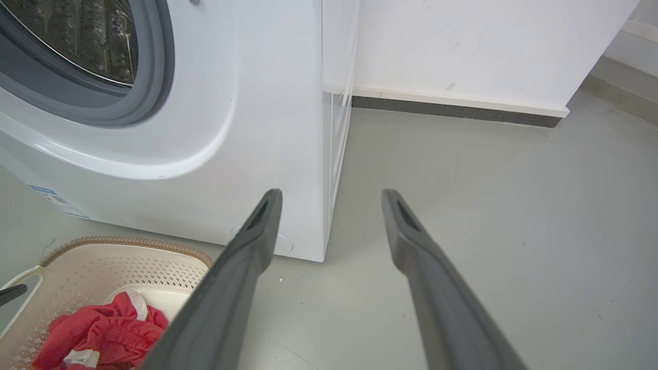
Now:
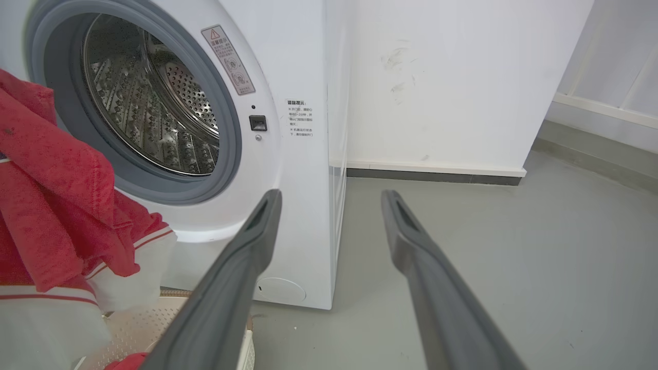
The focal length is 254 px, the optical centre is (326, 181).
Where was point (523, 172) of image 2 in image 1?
[565, 112]
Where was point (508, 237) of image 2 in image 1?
[537, 188]
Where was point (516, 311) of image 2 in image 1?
[539, 275]
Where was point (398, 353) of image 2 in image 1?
[399, 315]
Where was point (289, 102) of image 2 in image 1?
out of view
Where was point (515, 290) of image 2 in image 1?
[541, 250]
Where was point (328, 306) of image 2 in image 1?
[320, 258]
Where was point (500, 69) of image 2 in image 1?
out of view
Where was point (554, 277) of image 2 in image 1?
[587, 238]
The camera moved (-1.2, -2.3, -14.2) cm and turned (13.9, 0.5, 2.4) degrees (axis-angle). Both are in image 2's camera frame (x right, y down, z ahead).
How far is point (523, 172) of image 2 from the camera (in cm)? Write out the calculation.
Match in image 1: (565, 112)
Lens distortion: too large to triangulate
Depth: about 93.7 cm
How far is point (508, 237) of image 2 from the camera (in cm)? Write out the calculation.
Match in image 1: (537, 188)
Lens distortion: too large to triangulate
Depth: about 78.1 cm
